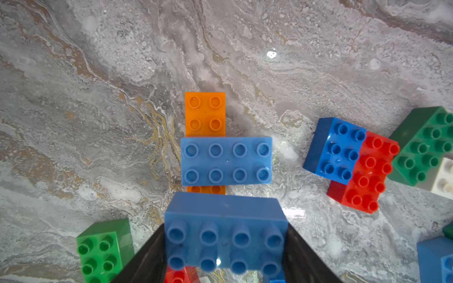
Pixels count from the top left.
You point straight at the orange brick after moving 2 cm left and 5 cm up.
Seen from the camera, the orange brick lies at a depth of 12 cm.
